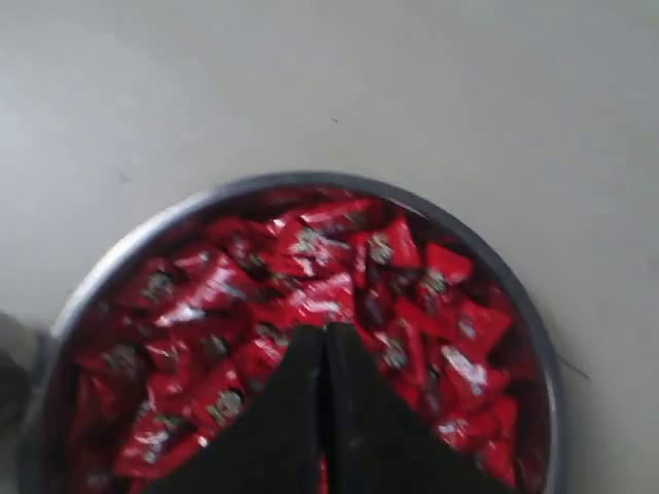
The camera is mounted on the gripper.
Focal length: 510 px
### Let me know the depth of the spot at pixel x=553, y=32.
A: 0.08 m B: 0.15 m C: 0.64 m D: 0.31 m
D

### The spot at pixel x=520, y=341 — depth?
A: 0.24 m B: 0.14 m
A

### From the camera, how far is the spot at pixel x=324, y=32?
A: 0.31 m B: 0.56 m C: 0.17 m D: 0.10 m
A

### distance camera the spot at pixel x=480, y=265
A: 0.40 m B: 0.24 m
B

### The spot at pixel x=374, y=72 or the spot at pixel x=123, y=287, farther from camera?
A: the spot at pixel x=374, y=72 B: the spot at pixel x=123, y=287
A

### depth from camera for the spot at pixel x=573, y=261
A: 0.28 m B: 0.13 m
A

